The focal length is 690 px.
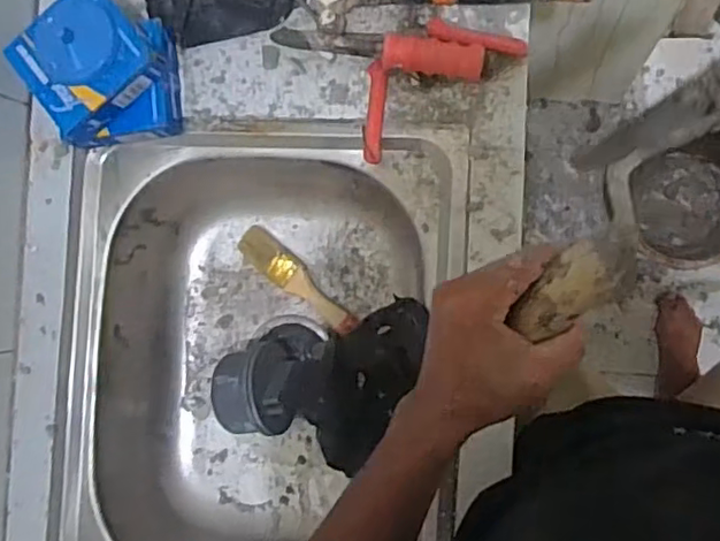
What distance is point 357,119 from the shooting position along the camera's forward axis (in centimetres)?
65.9

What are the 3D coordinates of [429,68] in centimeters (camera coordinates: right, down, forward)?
(6.2, -18.0, 61.1)

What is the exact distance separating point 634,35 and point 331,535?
861mm

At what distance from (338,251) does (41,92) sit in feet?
1.09

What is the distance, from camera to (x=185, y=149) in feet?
2.31

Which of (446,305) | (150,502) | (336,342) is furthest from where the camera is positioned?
(150,502)

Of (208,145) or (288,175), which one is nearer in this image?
(208,145)

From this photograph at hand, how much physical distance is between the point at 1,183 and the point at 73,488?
1.190 feet

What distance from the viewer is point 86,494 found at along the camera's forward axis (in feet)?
2.37

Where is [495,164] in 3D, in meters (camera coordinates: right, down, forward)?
(0.125, -0.098, 0.631)

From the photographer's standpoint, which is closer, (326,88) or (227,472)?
(326,88)

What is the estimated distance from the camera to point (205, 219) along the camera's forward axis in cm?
80.2

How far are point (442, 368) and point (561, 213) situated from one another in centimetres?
109.8

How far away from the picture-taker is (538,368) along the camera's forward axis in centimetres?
40.7

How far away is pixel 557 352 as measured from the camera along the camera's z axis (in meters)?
0.41

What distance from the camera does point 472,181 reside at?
0.63m

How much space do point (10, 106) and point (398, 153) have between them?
1.586 ft

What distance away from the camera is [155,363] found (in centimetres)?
80.3

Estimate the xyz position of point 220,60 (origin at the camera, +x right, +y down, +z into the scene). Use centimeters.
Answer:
(-13.6, -20.7, 68.7)

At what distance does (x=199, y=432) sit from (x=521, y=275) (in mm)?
530

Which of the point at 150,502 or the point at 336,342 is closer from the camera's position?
the point at 336,342

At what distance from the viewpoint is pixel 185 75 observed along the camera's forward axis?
0.69m

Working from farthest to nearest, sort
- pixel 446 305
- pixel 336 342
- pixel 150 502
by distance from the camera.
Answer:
1. pixel 150 502
2. pixel 336 342
3. pixel 446 305
